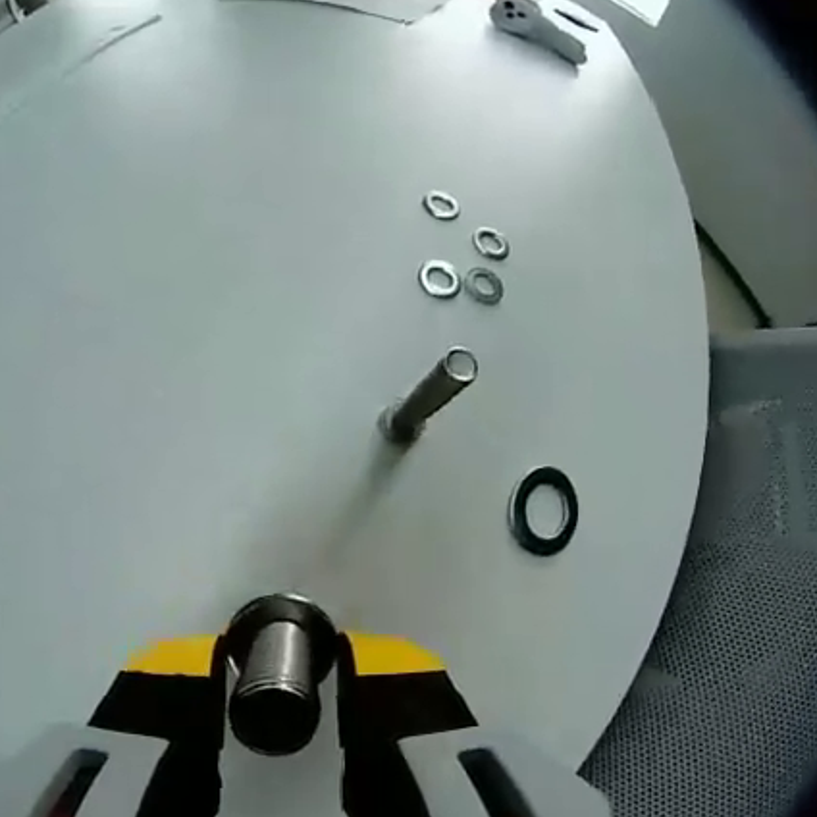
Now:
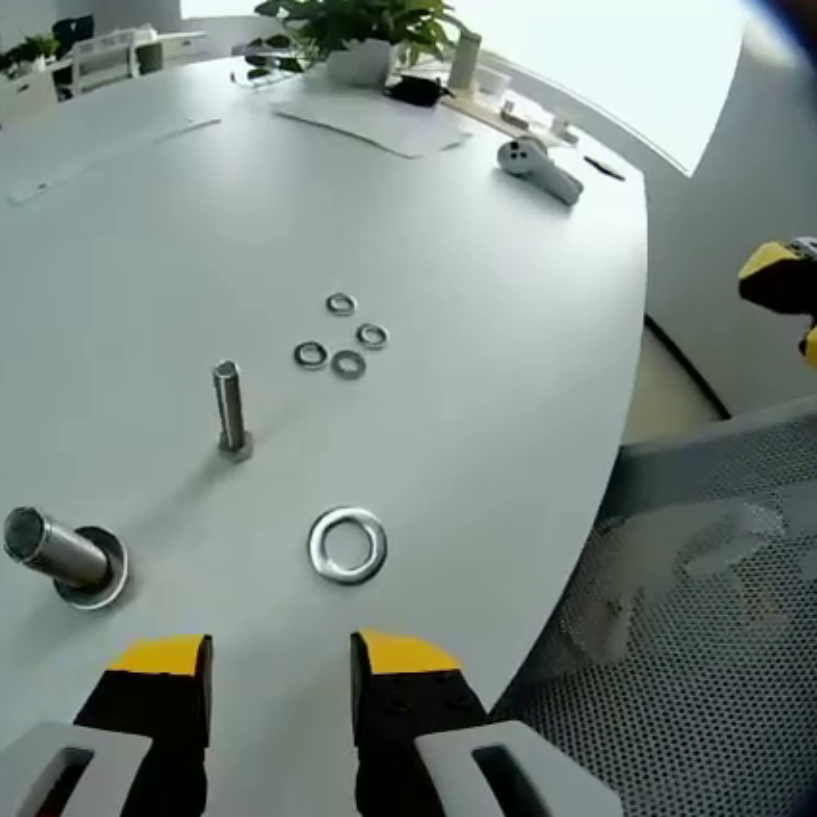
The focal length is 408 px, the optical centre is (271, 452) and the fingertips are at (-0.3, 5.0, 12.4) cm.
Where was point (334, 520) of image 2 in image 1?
[529, 484]
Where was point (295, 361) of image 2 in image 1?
[424, 292]
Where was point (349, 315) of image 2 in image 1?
[455, 219]
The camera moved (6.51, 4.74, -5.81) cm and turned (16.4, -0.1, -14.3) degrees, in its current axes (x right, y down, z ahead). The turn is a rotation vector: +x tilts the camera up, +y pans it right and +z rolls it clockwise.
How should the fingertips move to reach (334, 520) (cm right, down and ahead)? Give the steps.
Same point in image 1: (529, 484)
Lens distortion: too large to triangulate
Estimated depth ≈ 18.9 cm
Right of the camera = (x - centre x) · depth / focal length = (334 - 271) · 18.9 / 408 = 2.9 cm
Down from the camera = (y - centre y) · depth / focal length = (520 - 452) · 18.9 / 408 = 3.1 cm
Offset = (right, down, depth) - fingertips = (2.9, 3.1, 18.9) - (-0.3, 5.0, 12.4) = (3.2, -1.9, 6.5) cm
Between the fingers? no
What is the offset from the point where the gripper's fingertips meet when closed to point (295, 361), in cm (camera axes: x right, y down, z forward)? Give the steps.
Same point in image 1: (424, 292)
Lens distortion: too large to triangulate
Estimated depth ≈ 23.1 cm
Right of the camera = (x - centre x) · depth / focal length = (295 - 271) · 23.1 / 408 = 1.4 cm
Down from the camera = (y - centre y) · depth / focal length = (361 - 452) · 23.1 / 408 = -5.2 cm
Offset = (right, down, depth) - fingertips = (1.4, -5.2, 23.1) - (-0.3, 5.0, 12.4) = (1.7, -10.2, 10.7) cm
Between the fingers? no
